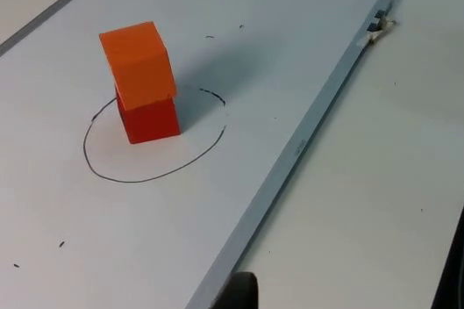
Input: Give me the width of the orange cube located at (135, 49), please.
Output: roughly 4.7cm
Input: From the image, estimate how long the orange cube located at (135, 49) really is.
Output: roughly 6.9cm
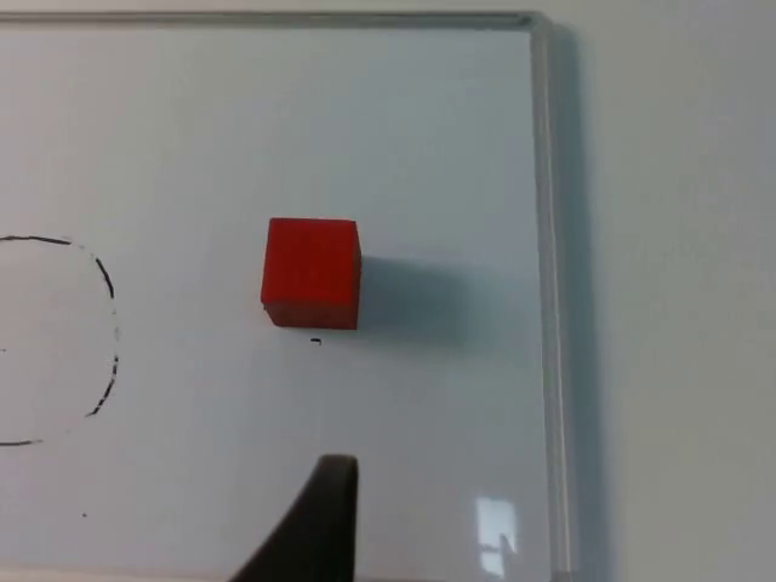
Input: Give me the width of the red cube, please.
Output: roughly 5.1cm
